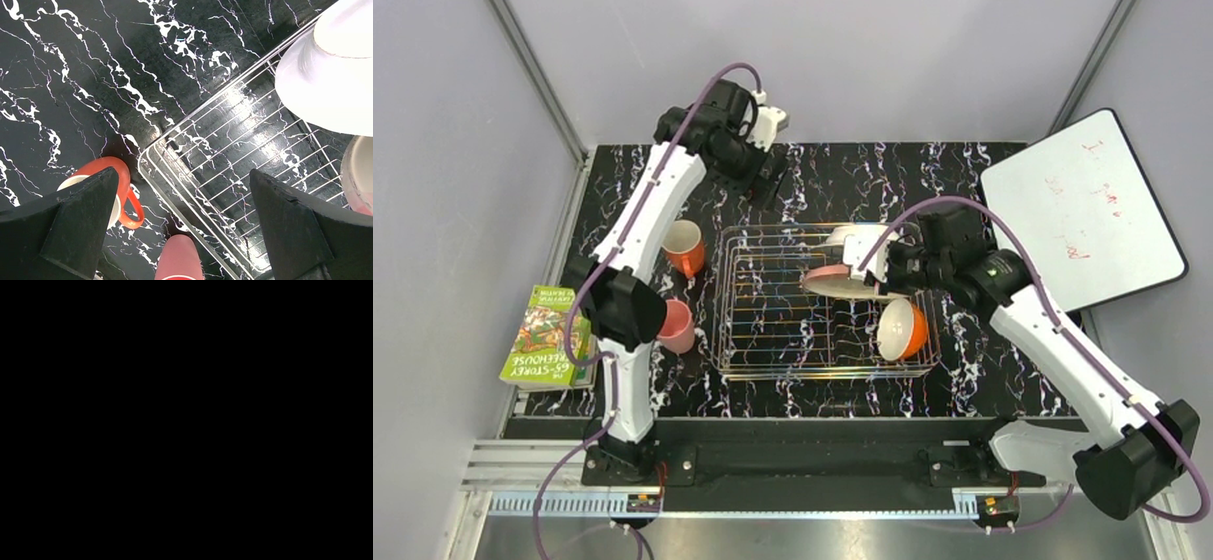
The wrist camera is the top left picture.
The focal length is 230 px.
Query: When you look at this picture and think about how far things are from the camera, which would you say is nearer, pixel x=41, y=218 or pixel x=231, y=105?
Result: pixel x=41, y=218
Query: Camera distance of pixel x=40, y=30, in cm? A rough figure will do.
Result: 32cm
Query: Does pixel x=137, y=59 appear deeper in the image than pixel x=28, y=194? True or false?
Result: false
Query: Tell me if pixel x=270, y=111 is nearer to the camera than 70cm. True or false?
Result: true
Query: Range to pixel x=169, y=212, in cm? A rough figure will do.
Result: 40cm
